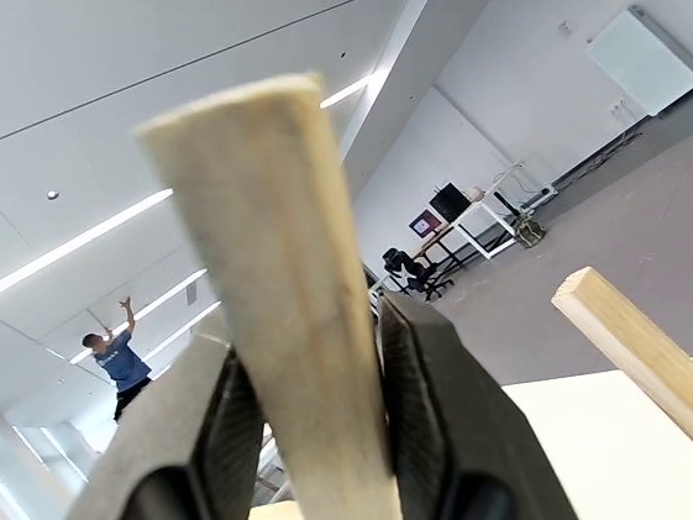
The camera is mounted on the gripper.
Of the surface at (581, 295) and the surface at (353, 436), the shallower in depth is the surface at (353, 436).
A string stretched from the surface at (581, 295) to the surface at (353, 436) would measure 0.230 metres.
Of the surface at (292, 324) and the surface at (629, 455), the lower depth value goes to the surface at (292, 324).
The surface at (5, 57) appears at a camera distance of 1.491 metres.
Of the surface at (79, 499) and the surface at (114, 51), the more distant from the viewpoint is the surface at (114, 51).
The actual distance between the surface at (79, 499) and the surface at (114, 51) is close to 2.313 metres.
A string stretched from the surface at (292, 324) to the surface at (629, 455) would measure 0.492 metres.
